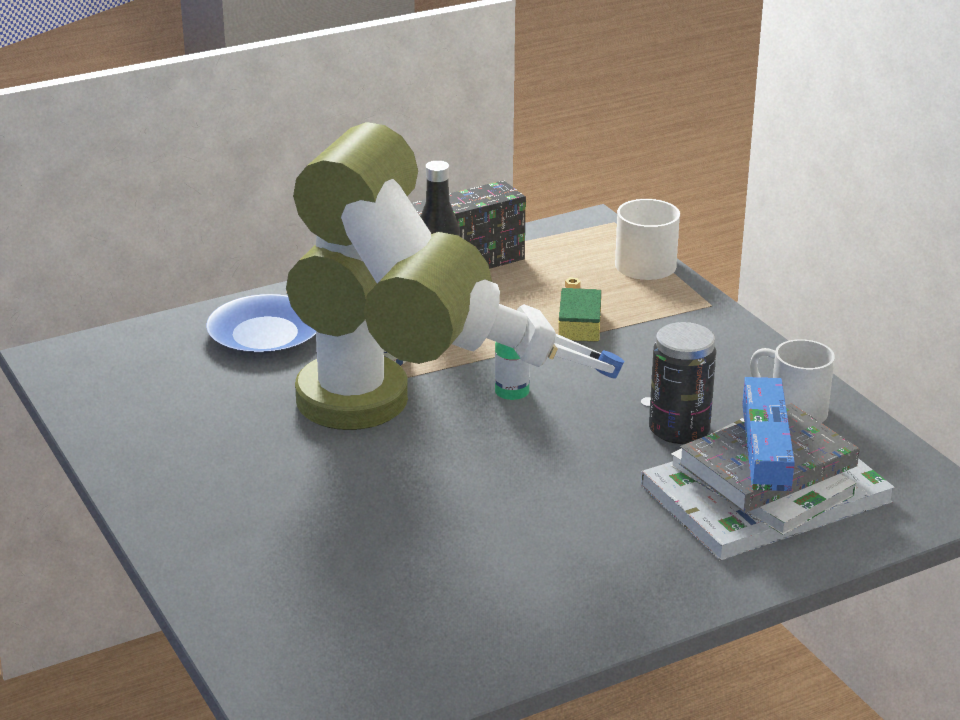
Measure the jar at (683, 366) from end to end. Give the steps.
True span ≈ 15.0 cm
Edges: (678, 443), (686, 322)
Span in the image = sqrt((686 - 678)^2 + (443 - 322)^2) = 121 px
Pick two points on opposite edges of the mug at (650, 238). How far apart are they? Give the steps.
True span ≈ 8.7 cm
Edges: (616, 237), (677, 240)
Span in the image = sqrt((677 - 616)^2 + (240 - 237)^2) = 61 px
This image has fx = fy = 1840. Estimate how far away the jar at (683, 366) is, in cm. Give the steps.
Depth = focal length * true span / span in the image = 1840 * 15.0 / 121 = 228.1 cm
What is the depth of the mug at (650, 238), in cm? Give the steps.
Depth = focal length * true span / span in the image = 1840 * 8.7 / 61 = 262.4 cm
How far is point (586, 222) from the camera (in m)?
2.820
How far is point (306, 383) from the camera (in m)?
2.345
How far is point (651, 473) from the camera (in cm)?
219.9
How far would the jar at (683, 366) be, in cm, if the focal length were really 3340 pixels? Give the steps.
Depth = focal length * true span / span in the image = 3340 * 15.0 / 121 = 414.0 cm
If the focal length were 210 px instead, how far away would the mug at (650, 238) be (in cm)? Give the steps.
Depth = focal length * true span / span in the image = 210 * 8.7 / 61 = 30.0 cm
